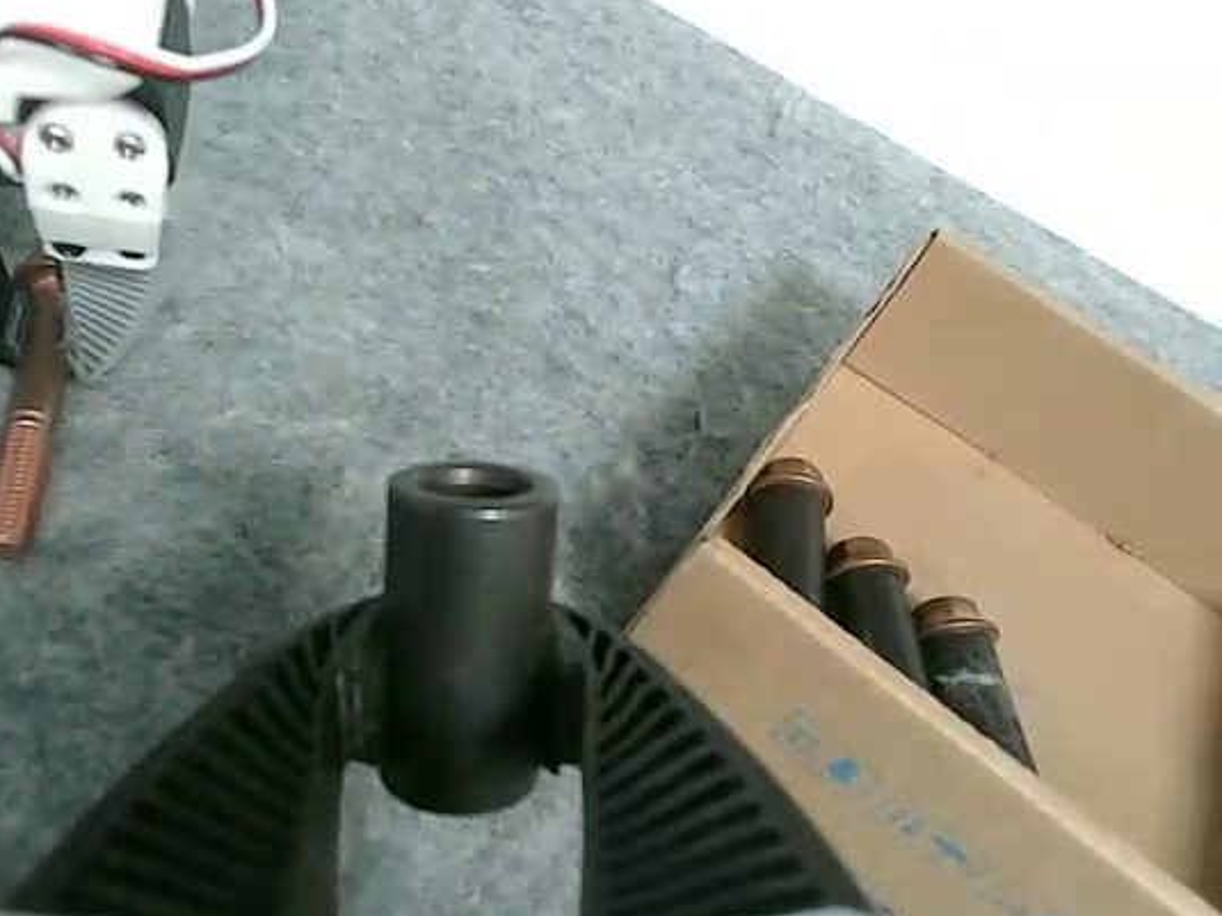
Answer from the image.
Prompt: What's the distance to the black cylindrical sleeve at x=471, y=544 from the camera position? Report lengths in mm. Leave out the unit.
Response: 110

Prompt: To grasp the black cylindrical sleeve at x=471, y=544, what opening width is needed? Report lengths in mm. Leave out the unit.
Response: 20

